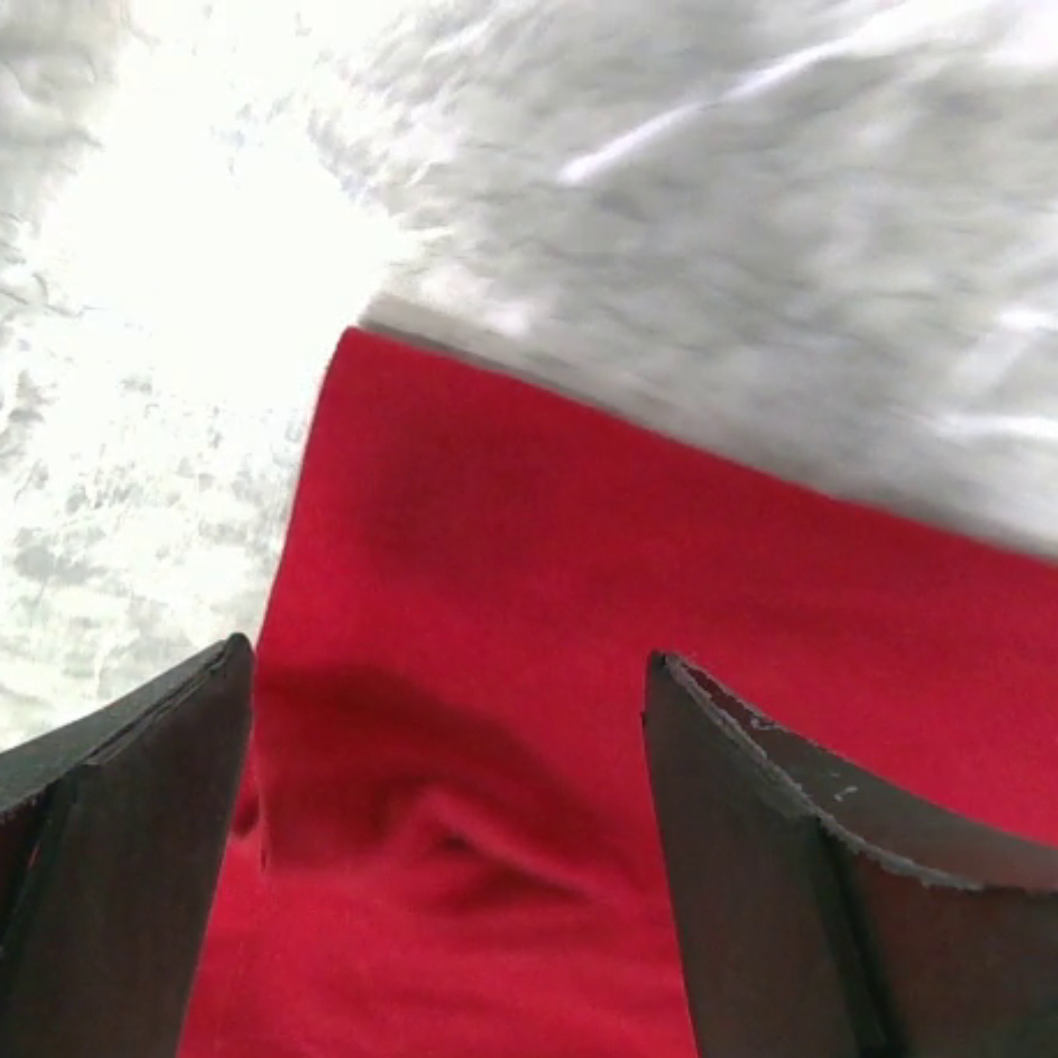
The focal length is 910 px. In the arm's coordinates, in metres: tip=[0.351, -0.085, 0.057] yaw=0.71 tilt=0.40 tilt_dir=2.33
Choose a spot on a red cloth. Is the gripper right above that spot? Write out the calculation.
Red cloth: at (442, 934)
Going straight down, the gripper lands at: (459, 551)
Offset right in the picture ~ -0.004 m
Offset up in the picture ~ -0.111 m
Picture right, in the arm's axes = (cos(yaw), sin(yaw)) = (cos(0.71), sin(0.71)) = (0.758, 0.652)
Picture up, in the arm's axes = (-sin(yaw), cos(yaw)) = (-0.652, 0.758)
Move = offset right * picture right + offset up * picture up = -0.004 * (0.758, 0.652) + (-0.111) * (-0.652, 0.758) = (0.069, -0.087) m
New position = tip + move = (0.351, -0.085) + (0.069, -0.087) = (0.420, -0.172) m
Length of the move = sqrt(0.069**2 + (-0.087)**2) = 0.111 m
Lined up (within 0.02 m)? 0.111 >= 0.02, so no
